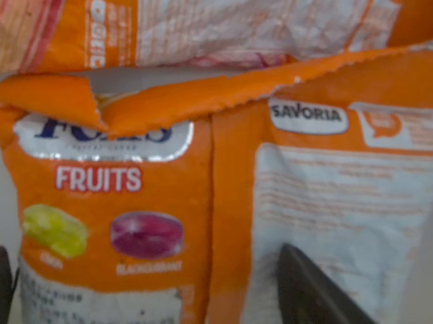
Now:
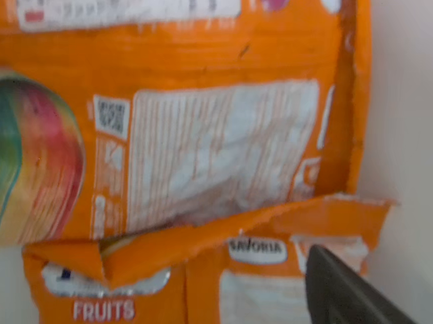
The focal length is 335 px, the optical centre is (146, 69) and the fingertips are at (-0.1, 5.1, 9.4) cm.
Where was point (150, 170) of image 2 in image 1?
out of view
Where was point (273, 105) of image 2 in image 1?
out of view
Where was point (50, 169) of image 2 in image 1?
out of view
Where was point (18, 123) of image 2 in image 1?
out of view
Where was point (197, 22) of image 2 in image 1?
out of view
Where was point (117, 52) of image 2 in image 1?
out of view
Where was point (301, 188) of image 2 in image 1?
[383, 5]
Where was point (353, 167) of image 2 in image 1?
out of view
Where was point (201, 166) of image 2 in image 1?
out of view
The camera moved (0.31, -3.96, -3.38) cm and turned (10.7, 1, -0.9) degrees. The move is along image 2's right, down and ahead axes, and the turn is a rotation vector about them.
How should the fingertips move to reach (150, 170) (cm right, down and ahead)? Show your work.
Same point in image 1: out of view, so can't triangulate
Depth by eye ~ 10.8 cm
Right of the camera ~ 0.1 cm
Down from the camera ~ 3.0 cm
From the fingertips = (right, down, depth) - fingertips = (0.1, 3.0, 10.8) - (-0.1, 5.1, 9.4) = (0.2, -2.1, 1.4) cm
Between the fingers? no
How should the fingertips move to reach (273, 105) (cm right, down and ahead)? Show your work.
Same point in image 1: out of view, so can't triangulate
Depth by eye ~ 10.7 cm
Right of the camera = (x - centre x) * depth / focal length = (273 - 146) * 10.7 / 335 = 4.1 cm
Down from the camera = (y - centre y) * depth / focal length = (105 - 69) * 10.7 / 335 = 1.1 cm
From the fingertips = (right, down, depth) - fingertips = (4.1, 1.1, 10.7) - (-0.1, 5.1, 9.4) = (4.2, -4.0, 1.3) cm
Between the fingers? no
